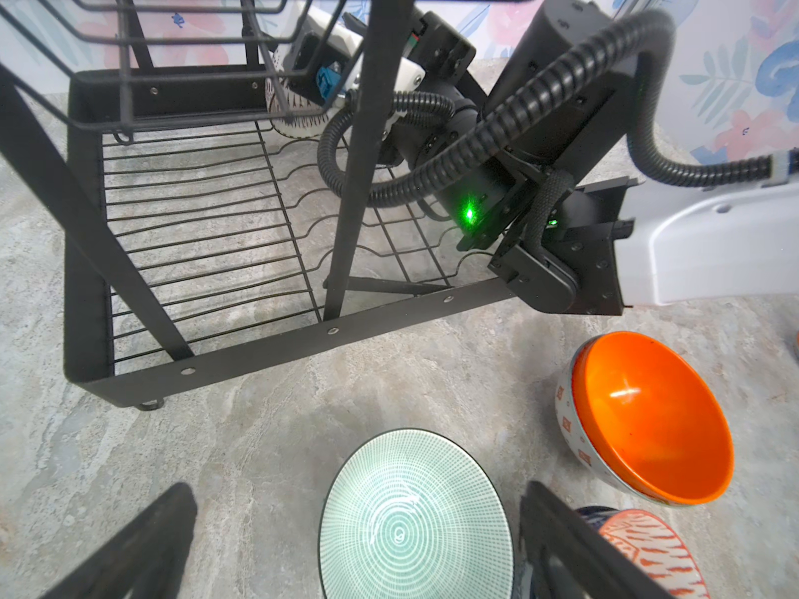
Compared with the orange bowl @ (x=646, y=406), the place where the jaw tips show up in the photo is lower.
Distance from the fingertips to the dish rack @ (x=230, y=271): 26cm.
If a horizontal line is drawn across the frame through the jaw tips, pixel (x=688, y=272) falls above it.
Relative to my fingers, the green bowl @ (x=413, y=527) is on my right.
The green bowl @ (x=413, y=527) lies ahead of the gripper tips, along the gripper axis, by 8cm.
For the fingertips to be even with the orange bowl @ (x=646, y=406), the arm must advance 15cm.
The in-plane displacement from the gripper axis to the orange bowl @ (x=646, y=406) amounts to 24cm right and 10cm down.
